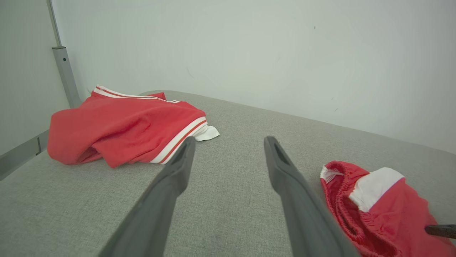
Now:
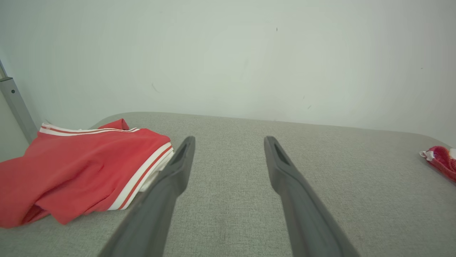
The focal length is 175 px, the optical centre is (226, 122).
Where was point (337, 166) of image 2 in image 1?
[360, 164]
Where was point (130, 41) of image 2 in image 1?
[173, 24]
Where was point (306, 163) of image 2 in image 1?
[330, 156]
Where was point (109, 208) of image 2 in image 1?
[152, 161]
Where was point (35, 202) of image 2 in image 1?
[91, 145]
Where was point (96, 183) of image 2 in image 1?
[143, 138]
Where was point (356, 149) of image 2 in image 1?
[381, 153]
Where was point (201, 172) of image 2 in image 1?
[230, 146]
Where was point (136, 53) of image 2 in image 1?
[177, 36]
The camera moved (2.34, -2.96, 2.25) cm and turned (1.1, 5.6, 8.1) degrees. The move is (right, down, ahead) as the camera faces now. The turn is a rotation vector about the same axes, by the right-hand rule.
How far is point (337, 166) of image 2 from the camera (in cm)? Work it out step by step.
In image 1: (360, 164)
Lens distortion: too large to triangulate
Depth by eye ~ 30.8 cm
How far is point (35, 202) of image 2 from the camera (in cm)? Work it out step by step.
In image 1: (91, 145)
Lens distortion: too large to triangulate
Depth by eye ~ 17.7 cm
